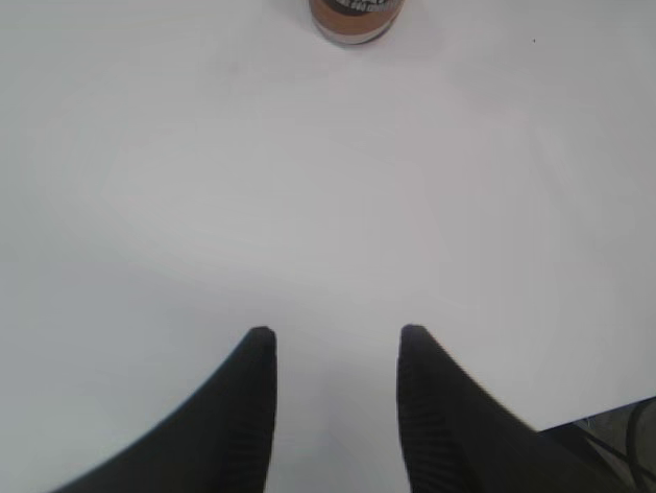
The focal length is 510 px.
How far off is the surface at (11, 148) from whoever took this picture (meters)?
0.296

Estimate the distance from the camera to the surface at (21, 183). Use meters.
0.295

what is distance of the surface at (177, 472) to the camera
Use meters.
0.067

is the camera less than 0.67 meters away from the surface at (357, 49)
yep

